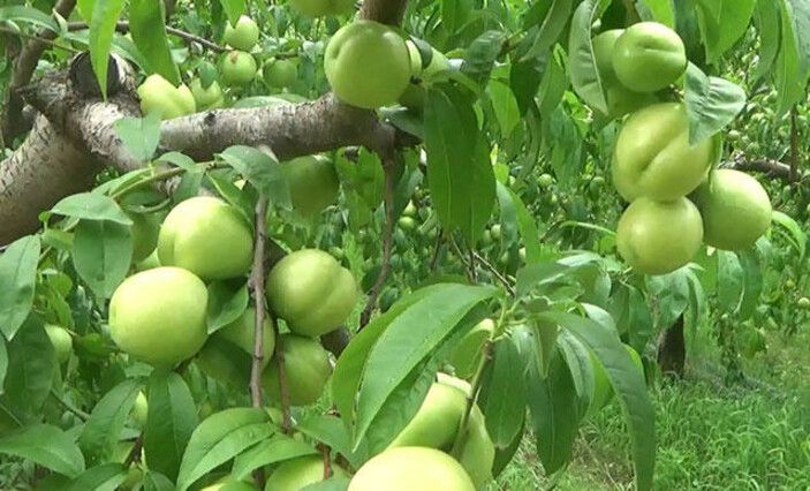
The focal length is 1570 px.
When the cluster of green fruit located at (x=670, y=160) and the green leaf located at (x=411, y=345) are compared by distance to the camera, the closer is the green leaf.
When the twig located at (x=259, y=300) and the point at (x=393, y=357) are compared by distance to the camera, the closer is the point at (x=393, y=357).
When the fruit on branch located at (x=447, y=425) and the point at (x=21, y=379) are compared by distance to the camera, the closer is the fruit on branch located at (x=447, y=425).
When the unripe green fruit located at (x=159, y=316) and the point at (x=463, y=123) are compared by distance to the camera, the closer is the unripe green fruit located at (x=159, y=316).
